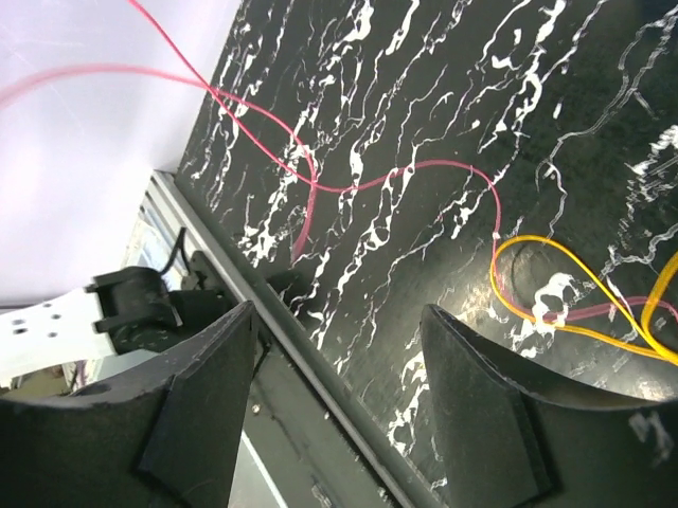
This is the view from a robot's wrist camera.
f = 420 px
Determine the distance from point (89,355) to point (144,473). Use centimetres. roughly 41.3 cm
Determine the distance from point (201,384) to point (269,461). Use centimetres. roughly 42.5 cm
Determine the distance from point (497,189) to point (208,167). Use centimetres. roughly 41.9 cm
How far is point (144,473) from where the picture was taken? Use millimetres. Estimated at 64 mm.
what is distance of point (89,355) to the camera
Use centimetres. It's about 40.8 cm away.
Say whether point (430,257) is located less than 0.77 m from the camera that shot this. yes
